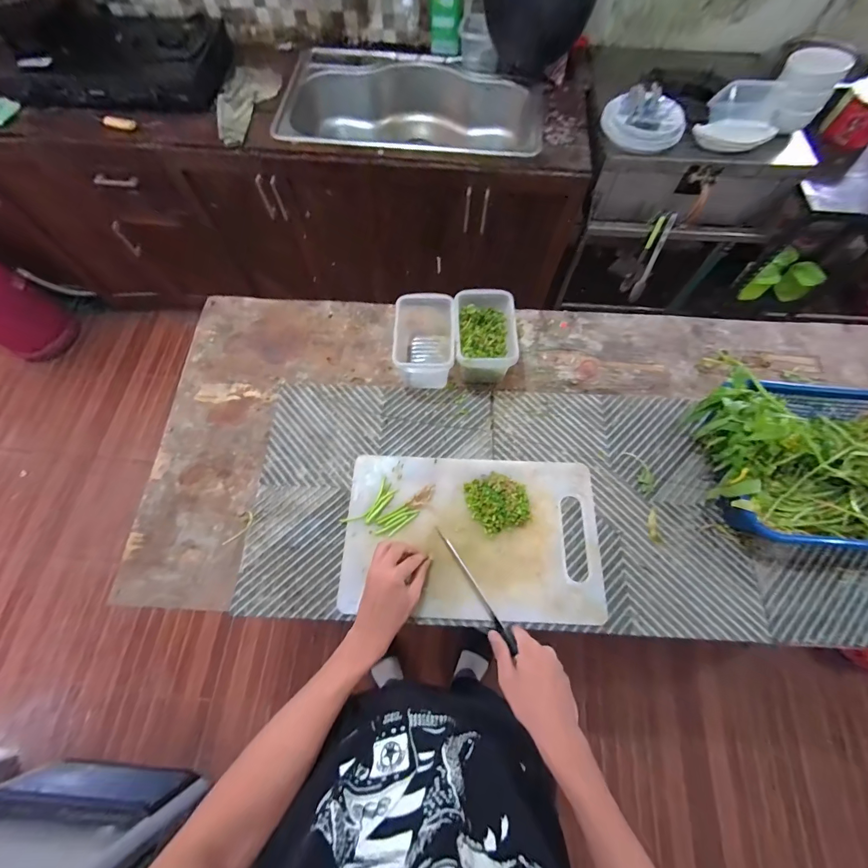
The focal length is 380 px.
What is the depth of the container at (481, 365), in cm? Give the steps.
Opposite edges: (486, 289), (486, 383)
True size ≈ 17.5 cm
Size in the image = 383 − 289 = 94 px
Distance from the camera = focal length × true size ÷ size in the image = 380 × 17.5 ÷ 94 = 70.7 cm
